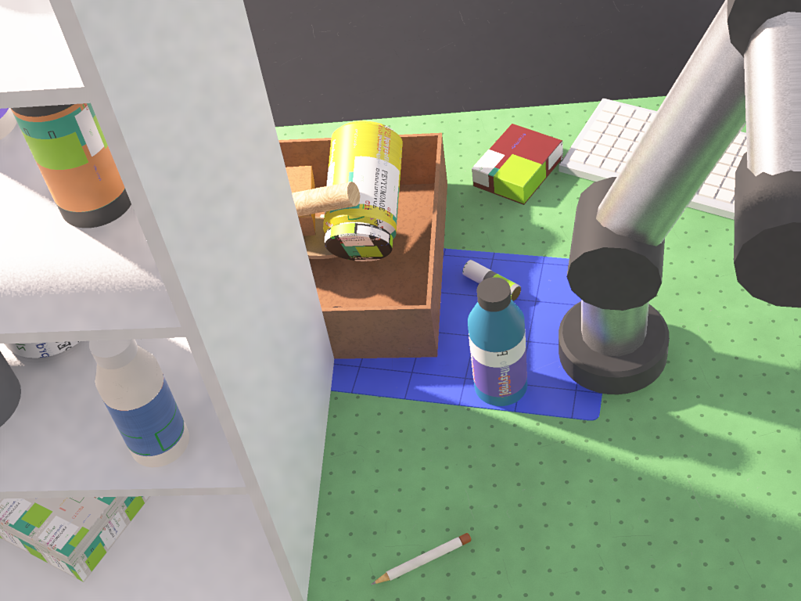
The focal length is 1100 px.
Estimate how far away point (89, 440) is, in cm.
85.5
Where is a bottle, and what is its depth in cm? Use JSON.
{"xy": [497, 344], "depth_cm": 99.8}
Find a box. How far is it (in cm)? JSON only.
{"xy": [517, 163], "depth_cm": 125.6}
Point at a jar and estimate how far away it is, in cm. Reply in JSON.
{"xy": [377, 186], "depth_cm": 112.9}
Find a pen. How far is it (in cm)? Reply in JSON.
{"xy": [424, 558], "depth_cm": 96.2}
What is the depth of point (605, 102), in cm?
133.3
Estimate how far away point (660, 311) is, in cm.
112.6
